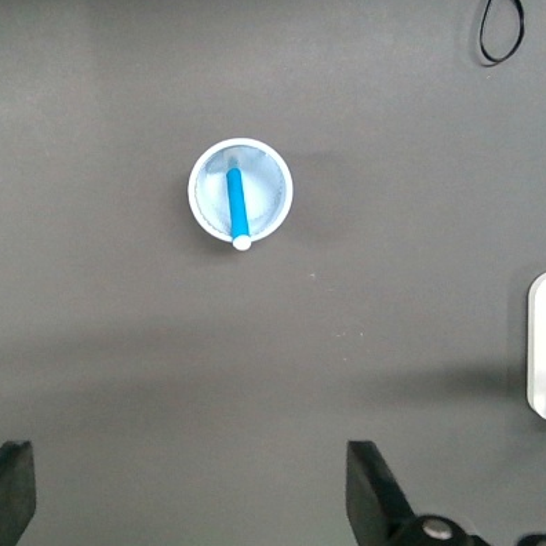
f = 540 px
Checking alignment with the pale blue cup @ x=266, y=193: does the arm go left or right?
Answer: Right
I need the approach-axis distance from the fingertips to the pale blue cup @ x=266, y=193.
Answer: 39.5 cm
